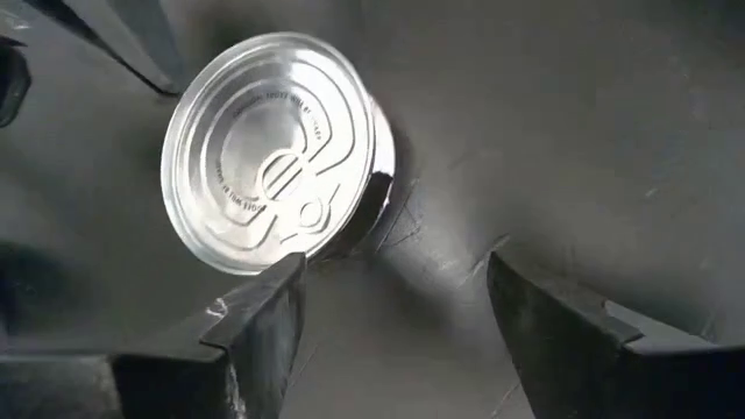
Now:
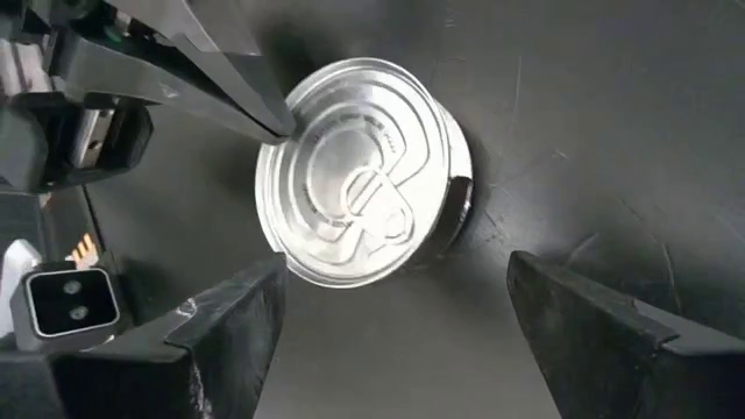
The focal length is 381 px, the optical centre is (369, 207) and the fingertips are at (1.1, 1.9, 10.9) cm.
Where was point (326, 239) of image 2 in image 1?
[236, 221]
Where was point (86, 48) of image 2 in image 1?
out of view
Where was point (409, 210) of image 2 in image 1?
[326, 200]
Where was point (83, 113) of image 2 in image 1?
out of view
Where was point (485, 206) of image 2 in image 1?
[406, 201]
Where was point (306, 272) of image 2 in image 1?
[205, 257]
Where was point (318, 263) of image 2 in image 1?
[223, 247]
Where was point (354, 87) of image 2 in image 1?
[284, 65]
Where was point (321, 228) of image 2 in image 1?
[232, 210]
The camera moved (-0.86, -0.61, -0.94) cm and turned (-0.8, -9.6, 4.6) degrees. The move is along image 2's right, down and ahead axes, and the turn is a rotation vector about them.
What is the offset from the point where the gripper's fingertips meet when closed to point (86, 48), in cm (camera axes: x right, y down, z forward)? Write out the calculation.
In image 1: out of view, so can't triangulate
Depth by eye ≈ 13.5 cm
Right of the camera ≈ -10.2 cm
Down from the camera ≈ -5.7 cm
Offset = (right, down, depth) - fingertips = (-10.2, -5.7, 13.5) - (1.1, 1.9, 10.9) = (-11.3, -7.6, 2.6) cm
Would the fingertips close on that exact spot? no
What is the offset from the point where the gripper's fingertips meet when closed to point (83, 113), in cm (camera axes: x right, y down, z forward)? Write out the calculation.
In image 1: out of view, so can't triangulate
Depth by eye ≈ 17.1 cm
Right of the camera ≈ -13.0 cm
Down from the camera ≈ -4.3 cm
Offset = (right, down, depth) - fingertips = (-13.0, -4.3, 17.1) - (1.1, 1.9, 10.9) = (-14.1, -6.2, 6.2) cm
Would the fingertips close on that exact spot? no
